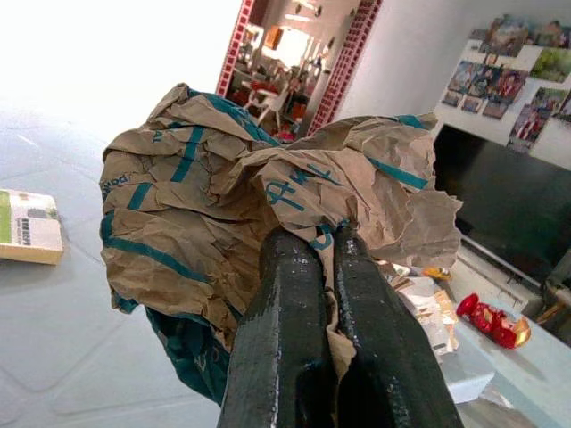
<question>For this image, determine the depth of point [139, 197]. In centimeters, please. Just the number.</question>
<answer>12.0</answer>
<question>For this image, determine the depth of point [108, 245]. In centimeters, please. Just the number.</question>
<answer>11.0</answer>
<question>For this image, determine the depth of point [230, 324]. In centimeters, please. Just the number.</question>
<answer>10.1</answer>
